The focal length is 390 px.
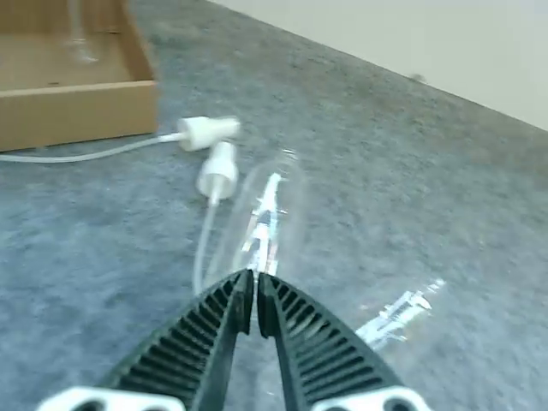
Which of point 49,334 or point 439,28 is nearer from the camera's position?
point 49,334

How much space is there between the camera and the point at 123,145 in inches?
10.39

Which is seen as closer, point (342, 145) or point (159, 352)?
point (159, 352)

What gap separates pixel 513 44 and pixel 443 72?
0.064 metres

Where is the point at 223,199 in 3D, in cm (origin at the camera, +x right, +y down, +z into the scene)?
(-3.9, -0.4, 25.2)

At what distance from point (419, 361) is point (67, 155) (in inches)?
9.62

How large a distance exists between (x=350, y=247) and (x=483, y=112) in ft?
0.830

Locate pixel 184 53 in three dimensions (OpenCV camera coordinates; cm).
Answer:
(-9.1, -14.0, 35.5)

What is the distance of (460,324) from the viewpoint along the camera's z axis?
0.228 meters

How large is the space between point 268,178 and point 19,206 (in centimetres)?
15.0

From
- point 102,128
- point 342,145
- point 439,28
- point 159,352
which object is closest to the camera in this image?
point 159,352

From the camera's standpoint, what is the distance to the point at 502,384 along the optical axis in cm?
20.8

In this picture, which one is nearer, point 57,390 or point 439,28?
point 57,390

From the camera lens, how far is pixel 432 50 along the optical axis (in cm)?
37.9

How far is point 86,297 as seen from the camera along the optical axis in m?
0.192

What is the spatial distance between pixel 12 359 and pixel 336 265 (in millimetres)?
168

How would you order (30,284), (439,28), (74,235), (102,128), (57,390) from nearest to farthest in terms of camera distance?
(57,390), (30,284), (74,235), (102,128), (439,28)

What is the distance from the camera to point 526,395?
0.207 meters

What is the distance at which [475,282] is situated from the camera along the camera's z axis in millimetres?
251

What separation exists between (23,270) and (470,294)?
0.834ft

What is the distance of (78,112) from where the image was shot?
0.778ft

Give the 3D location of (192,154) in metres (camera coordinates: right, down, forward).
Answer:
(-0.065, -0.036, 0.273)

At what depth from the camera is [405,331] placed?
0.712ft
